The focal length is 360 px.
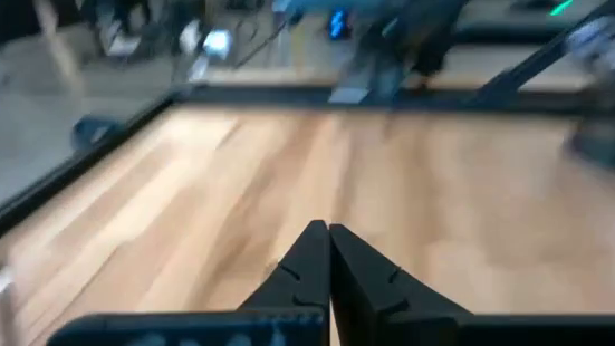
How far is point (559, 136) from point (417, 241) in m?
0.288

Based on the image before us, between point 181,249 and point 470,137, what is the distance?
0.378 m

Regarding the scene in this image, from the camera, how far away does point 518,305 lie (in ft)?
0.861

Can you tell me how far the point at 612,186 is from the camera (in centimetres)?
37.4

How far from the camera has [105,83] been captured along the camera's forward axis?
11.108 feet

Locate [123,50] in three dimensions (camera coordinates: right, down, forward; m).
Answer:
(-1.983, -1.314, 3.821)

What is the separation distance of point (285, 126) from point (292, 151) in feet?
0.249

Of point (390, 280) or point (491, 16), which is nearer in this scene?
point (390, 280)

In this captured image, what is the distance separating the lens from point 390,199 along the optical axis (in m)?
0.375

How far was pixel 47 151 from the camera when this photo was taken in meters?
2.273

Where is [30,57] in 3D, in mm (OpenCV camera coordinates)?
(-3086, -1287, 3916)

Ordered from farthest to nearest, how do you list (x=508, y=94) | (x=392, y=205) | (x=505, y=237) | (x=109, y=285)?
1. (x=508, y=94)
2. (x=392, y=205)
3. (x=505, y=237)
4. (x=109, y=285)

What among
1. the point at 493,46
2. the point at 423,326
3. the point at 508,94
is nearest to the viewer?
the point at 423,326

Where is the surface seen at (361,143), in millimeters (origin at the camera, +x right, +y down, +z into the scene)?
(70, -39, 479)

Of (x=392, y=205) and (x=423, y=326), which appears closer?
(x=423, y=326)

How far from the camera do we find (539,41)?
29.01 inches

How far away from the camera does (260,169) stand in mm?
437

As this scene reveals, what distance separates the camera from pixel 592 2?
82.2cm

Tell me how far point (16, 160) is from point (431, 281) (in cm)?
271.4

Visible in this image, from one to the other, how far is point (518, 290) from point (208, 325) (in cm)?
30.1

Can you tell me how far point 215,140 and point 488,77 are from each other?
0.445m

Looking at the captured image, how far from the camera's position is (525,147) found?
17.70 inches

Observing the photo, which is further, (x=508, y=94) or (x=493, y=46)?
(x=493, y=46)
